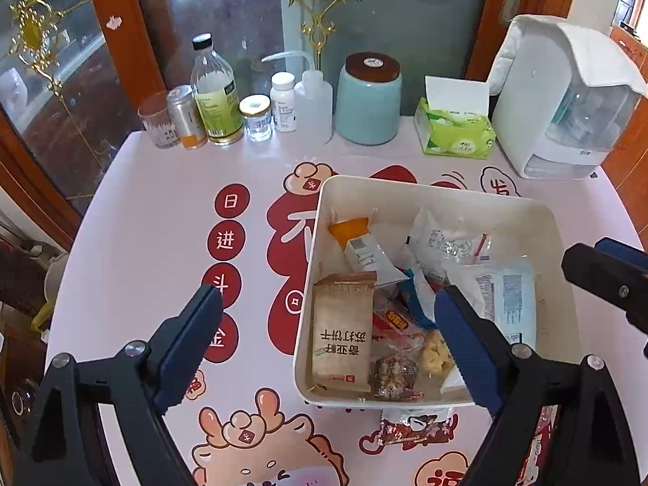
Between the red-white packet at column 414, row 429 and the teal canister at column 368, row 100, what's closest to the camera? The red-white packet.
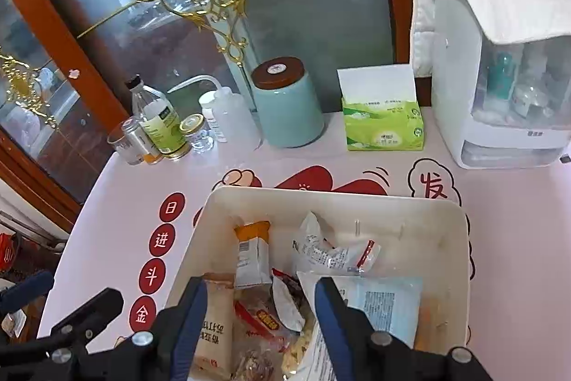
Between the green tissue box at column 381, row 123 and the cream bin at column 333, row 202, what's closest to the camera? The cream bin.
